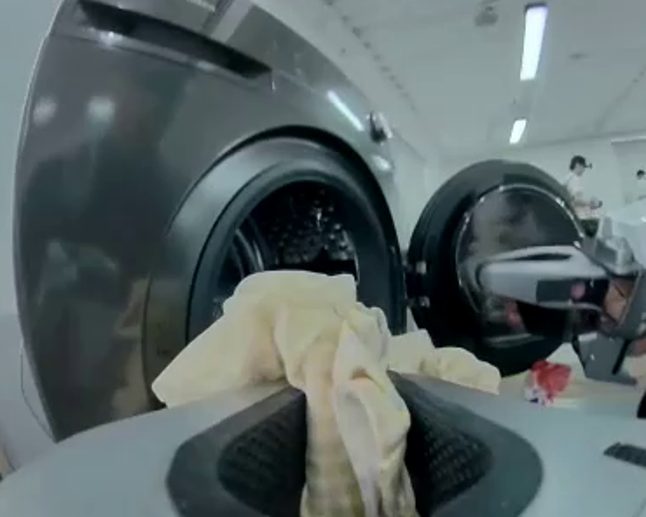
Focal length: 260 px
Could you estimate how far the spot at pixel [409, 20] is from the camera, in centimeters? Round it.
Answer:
182cm
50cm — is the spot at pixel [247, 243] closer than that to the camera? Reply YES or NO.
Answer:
NO
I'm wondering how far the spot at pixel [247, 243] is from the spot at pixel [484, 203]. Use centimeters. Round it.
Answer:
64cm
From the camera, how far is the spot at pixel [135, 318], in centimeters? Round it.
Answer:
15cm
